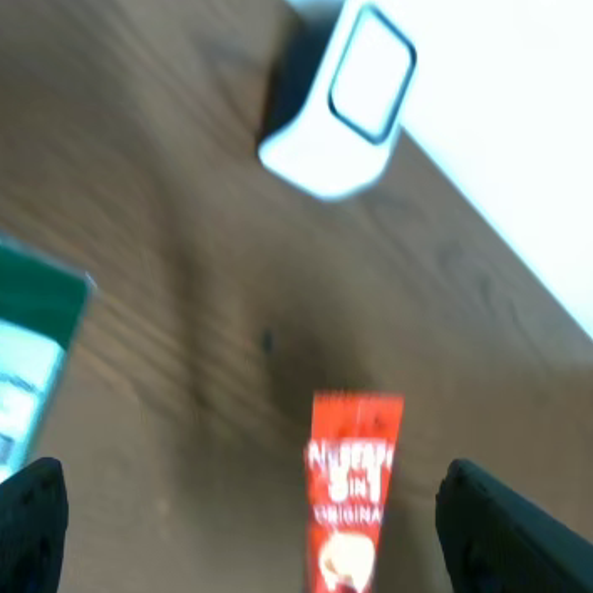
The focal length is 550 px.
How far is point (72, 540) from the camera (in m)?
0.298
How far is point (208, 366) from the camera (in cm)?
37.0
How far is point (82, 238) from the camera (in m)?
0.318
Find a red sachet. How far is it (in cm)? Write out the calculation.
Pixel: (355, 495)
Opposite edges: (306, 488), (387, 500)
Size in pixels = √((387 − 306)² + (500 − 488)²) = 82 px
Real size ≈ 2.7 cm
Distance = focal length × real size ÷ size in pixels = 550 × 2.7 ÷ 82 = 18.1 cm
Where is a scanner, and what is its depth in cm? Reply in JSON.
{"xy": [354, 96], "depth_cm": 38.5}
